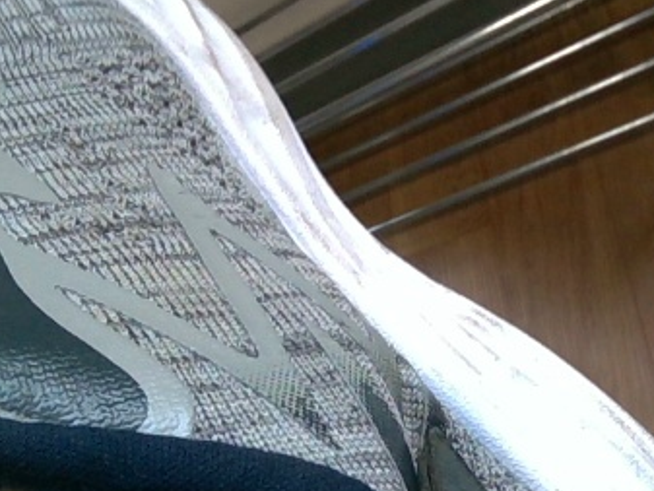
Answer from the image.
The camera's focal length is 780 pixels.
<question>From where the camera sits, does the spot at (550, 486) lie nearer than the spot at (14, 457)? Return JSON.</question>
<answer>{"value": false}</answer>
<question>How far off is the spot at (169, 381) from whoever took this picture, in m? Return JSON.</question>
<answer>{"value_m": 0.078}</answer>
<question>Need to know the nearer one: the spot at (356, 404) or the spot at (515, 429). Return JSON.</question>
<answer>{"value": "spot at (356, 404)"}</answer>
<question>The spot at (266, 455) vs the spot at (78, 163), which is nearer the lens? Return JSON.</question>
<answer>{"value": "spot at (266, 455)"}</answer>
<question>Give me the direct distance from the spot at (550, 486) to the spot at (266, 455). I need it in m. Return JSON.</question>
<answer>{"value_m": 0.052}</answer>
